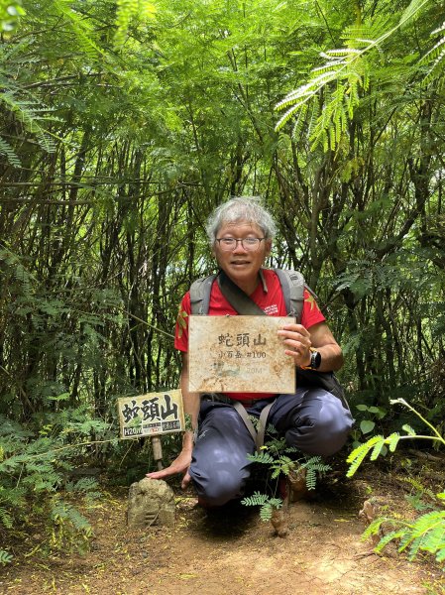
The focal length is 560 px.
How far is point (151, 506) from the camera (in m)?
2.438
